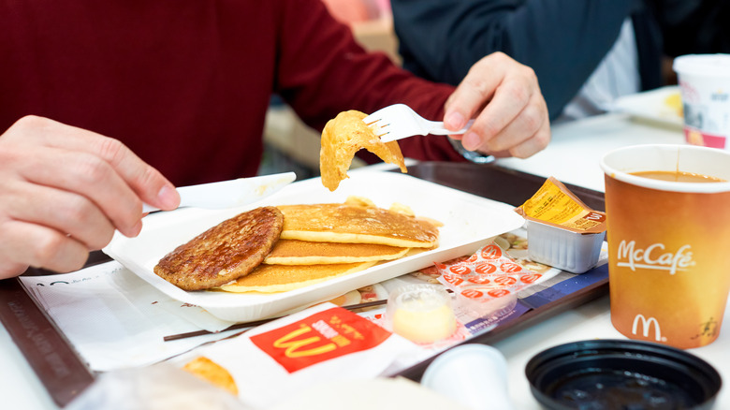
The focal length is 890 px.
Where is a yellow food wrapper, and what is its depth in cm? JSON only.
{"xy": [562, 210], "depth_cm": 60.5}
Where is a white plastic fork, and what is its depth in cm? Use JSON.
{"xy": [405, 124], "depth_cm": 64.1}
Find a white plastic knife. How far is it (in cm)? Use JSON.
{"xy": [230, 191], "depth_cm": 61.3}
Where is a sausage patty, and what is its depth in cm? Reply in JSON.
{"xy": [223, 251], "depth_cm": 59.3}
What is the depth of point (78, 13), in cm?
76.3
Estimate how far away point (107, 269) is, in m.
0.620
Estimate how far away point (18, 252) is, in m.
0.531
